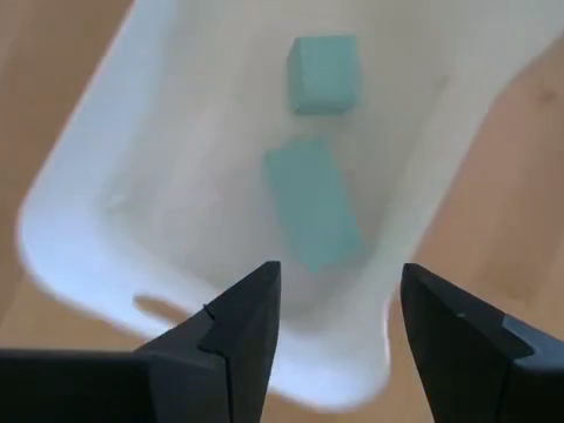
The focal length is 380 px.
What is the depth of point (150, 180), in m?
0.20
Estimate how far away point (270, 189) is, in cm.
21.6
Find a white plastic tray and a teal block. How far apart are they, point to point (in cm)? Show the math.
White plastic tray: at (149, 223), depth ≈ 20.3 cm
Teal block: at (324, 76), depth ≈ 19.3 cm
Gap across the image ≈ 11.9 cm
Depth gap = 20.3 - 19.3 = 1.0 cm
Straight-line distance = sqrt(gap across the image^2 + depth gap^2) = sqrt(11.9^2 + 1.0^2) = 11.9 cm
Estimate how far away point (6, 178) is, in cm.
19.5
